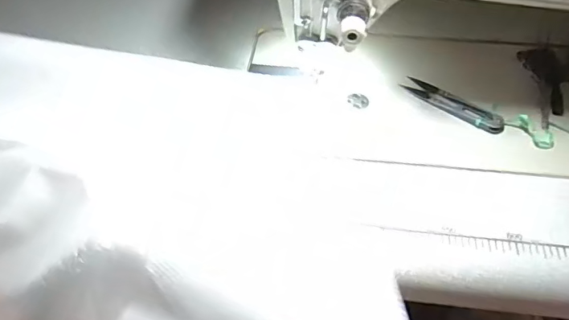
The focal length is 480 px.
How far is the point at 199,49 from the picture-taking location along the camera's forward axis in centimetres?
54.1

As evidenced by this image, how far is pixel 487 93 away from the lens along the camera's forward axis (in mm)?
460

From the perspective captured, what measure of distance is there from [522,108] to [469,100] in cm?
4.6

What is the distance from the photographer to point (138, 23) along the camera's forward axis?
535 mm

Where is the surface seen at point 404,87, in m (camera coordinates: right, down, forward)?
(0.116, -0.070, 0.468)

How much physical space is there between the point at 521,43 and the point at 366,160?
21.5 cm

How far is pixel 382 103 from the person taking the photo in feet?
1.509

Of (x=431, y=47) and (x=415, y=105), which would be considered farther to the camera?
(x=431, y=47)

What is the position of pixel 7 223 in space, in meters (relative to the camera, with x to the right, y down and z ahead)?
(-0.184, 0.042, 0.322)

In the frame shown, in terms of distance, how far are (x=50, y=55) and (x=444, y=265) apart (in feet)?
1.089

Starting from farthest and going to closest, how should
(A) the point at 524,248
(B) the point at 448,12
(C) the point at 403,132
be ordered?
(B) the point at 448,12
(C) the point at 403,132
(A) the point at 524,248

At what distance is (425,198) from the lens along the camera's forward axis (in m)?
0.399

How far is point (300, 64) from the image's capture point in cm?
48.2

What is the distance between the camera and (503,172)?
1.344 ft

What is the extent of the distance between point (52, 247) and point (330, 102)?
0.264 metres

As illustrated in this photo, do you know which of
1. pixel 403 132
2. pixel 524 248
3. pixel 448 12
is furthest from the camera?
pixel 448 12

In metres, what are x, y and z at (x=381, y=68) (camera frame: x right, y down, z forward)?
(0.096, -0.091, 0.482)

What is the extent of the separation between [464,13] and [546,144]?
0.161m

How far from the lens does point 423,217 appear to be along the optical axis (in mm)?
385

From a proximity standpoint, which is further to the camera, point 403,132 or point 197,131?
point 403,132

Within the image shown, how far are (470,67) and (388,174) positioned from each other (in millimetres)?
158

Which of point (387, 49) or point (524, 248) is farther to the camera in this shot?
point (387, 49)

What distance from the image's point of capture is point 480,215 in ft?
1.250
